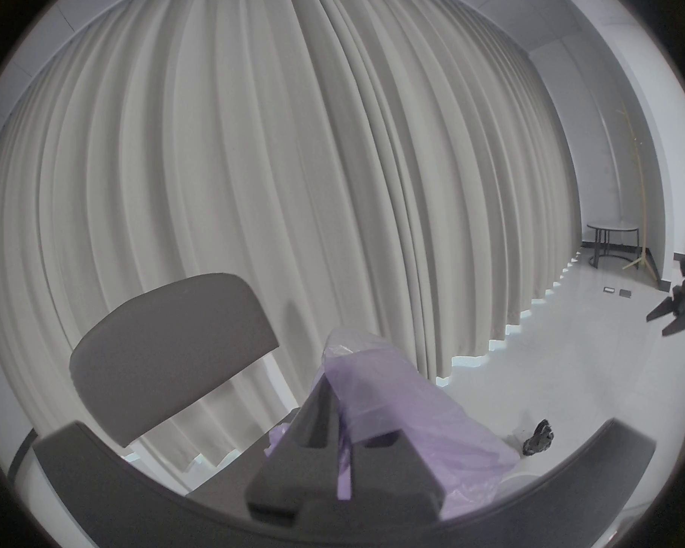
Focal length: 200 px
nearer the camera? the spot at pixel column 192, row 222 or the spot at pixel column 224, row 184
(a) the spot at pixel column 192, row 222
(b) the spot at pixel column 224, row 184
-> (a) the spot at pixel column 192, row 222
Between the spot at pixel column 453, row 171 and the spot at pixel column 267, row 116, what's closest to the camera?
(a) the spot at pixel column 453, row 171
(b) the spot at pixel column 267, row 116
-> (b) the spot at pixel column 267, row 116
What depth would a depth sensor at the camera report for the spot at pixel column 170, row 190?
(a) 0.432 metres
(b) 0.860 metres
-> (a) 0.432 metres
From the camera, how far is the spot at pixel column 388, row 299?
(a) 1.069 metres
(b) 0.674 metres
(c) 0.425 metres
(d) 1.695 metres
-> (b) 0.674 metres
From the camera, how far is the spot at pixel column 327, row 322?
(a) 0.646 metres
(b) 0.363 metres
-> (a) 0.646 metres
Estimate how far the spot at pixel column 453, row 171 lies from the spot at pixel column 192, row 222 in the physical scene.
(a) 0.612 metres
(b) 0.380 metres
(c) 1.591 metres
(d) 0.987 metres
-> (d) 0.987 metres
